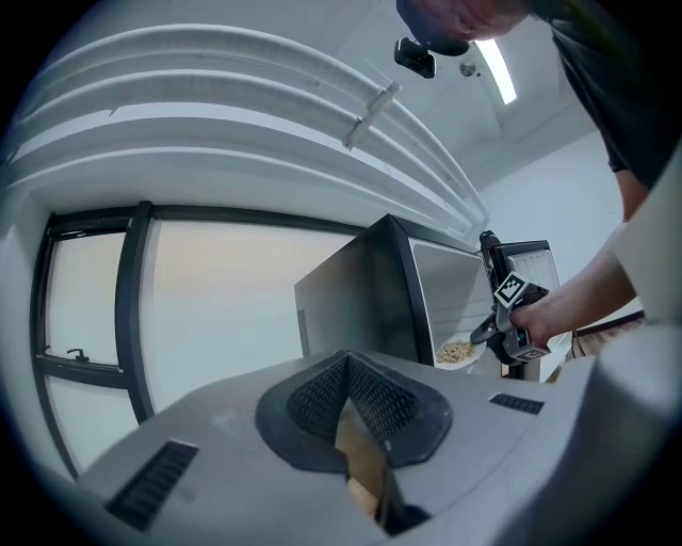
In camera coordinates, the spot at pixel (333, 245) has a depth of 45.2 inches.
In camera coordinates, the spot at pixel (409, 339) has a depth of 5.3 inches.
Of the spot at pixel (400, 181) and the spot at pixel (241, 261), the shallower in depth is the spot at pixel (241, 261).
